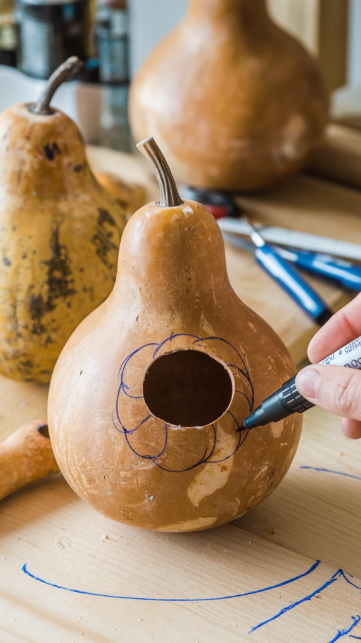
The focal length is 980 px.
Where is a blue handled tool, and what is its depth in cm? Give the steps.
Location: (289, 279)
Opposite edges: (244, 217), (327, 320)
Size in the image = √((327 - 244)² + (320 - 217)²) = 132 px
Actual size ≈ 9.6 cm
Depth = focal length · actual size / size in the image = 980 · 9.6 / 132 = 71.3 cm
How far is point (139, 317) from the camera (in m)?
0.478
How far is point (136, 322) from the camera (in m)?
0.477
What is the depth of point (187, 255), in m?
0.473
